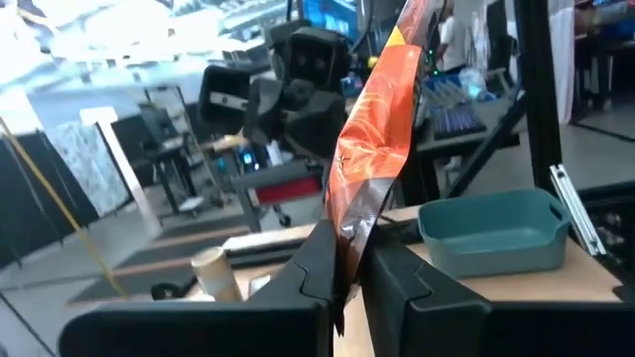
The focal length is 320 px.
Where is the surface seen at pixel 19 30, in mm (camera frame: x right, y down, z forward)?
(-3811, -1921, 4046)

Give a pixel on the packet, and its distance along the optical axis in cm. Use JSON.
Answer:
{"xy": [376, 149], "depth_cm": 9.5}

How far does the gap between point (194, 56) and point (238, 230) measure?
2.893m

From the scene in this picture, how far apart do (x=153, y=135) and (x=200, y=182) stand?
38.25 inches

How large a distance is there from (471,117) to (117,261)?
375.2 cm

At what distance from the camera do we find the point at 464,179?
0.581m

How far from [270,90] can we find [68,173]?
19.785 feet

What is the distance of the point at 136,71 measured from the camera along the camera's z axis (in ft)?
15.464

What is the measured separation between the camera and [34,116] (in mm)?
4459

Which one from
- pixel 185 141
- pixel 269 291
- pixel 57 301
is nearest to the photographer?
pixel 269 291

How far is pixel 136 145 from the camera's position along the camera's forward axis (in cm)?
484.8

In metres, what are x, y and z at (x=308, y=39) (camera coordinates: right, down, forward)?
(-0.011, -0.137, 0.307)

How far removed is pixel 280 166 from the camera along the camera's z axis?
2.670 meters

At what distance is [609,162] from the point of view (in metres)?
2.531

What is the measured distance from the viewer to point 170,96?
4.655 metres

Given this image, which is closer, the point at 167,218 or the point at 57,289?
the point at 57,289

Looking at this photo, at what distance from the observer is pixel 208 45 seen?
466.7 centimetres

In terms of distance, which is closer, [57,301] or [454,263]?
[454,263]
